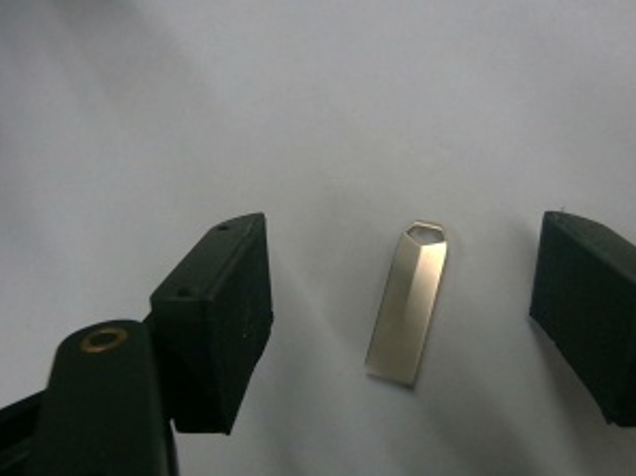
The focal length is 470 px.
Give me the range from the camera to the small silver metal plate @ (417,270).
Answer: 4.4 inches
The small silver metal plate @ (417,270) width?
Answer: 0.5 inches
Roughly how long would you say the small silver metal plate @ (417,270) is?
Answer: 1.5 inches
